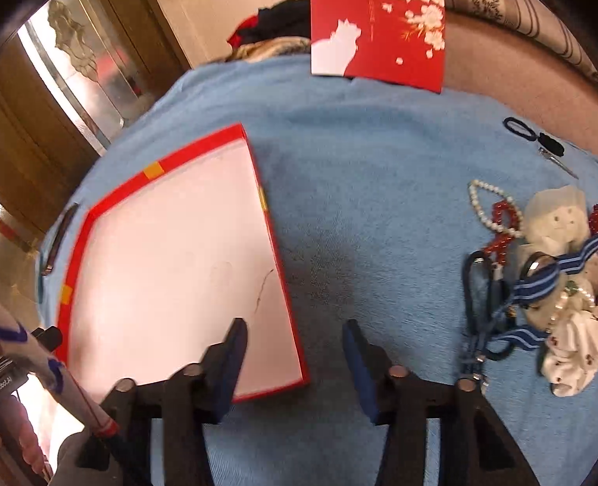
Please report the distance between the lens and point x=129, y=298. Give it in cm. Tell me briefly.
The depth is 17.2 centimetres.
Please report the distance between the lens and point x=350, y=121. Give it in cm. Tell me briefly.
The depth is 24.5 centimetres.
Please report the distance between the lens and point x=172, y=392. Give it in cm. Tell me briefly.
The depth is 5.8 centimetres.
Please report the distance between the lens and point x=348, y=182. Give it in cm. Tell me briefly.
The depth is 19.7 centimetres.
